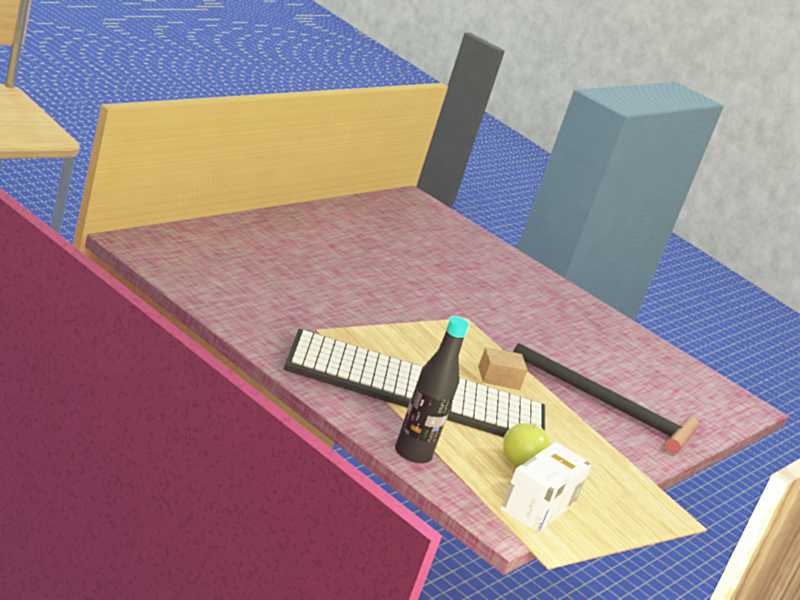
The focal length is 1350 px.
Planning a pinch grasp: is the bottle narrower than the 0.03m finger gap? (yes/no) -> No
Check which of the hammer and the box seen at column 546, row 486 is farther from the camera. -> The hammer
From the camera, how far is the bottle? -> About 1.98m
